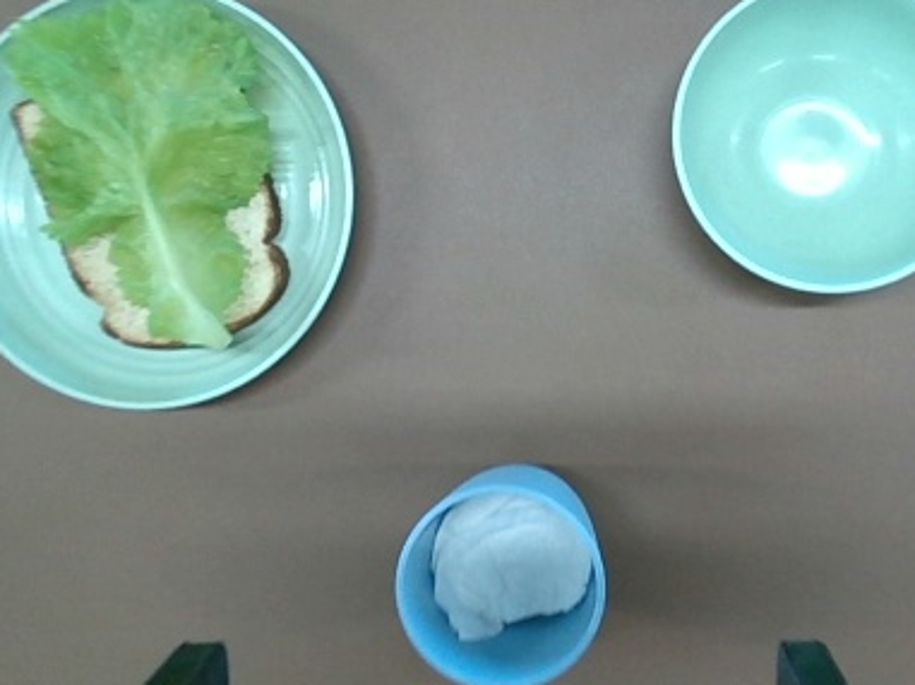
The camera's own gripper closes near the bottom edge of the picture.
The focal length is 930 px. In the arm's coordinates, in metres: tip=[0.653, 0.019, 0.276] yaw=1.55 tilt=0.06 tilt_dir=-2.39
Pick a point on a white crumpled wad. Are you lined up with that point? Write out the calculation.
White crumpled wad: pixel (498, 575)
Going straight down, the gripper lands at: (568, 412)
Gap right in the image ~ -0.028 m
Gap up in the image ~ -0.057 m
Image right, in the arm's axes = (cos(yaw), sin(yaw)) = (cos(1.55), sin(1.55)) = (0.021, 1.000)
Image up, in the arm's axes = (-sin(yaw), cos(yaw)) = (-1.000, 0.021)
Move = gap right * image right + gap up * image up = -0.028 * (0.021, 1.000) + (-0.057) * (-1.000, 0.021) = (0.056, -0.029) m
Goal = tip + move = (0.653, 0.019) + (0.056, -0.029) = (0.709, -0.010) m
Distance to move = sqrt(0.056**2 + (-0.029)**2) = 0.063 m
Lined up (within 0.02 m)? 0.063 >= 0.02, so no
